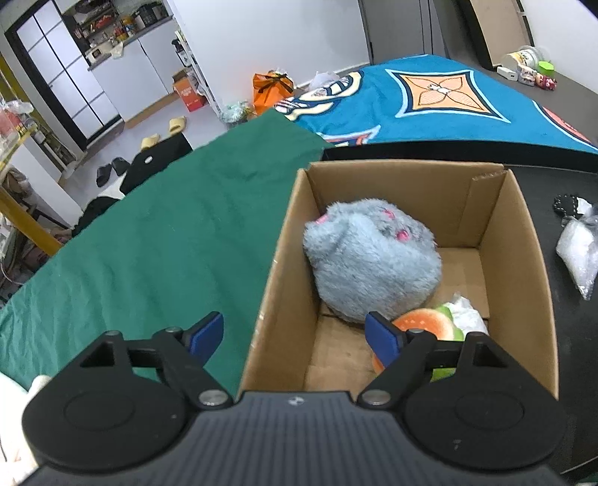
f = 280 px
Query: Please compute the straight-line distance between the green cloth at (168, 232) and the cardboard box at (523, 239). Give it in centimeters. Format: JSON
Result: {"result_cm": 37.9}
Query: How far away from the viewer does the green cloth at (168, 232) sit? Give it in centimeters. Format: JSON
Result: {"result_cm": 34.8}
Query: What depth does the camera see the grey plush at (369, 257) at? Give it in centimeters. Format: JSON
Result: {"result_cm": 15.5}
Query: Camera distance of the cardboard box at (523, 239)? Give it in centimeters. Format: JSON
Result: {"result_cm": 12.0}
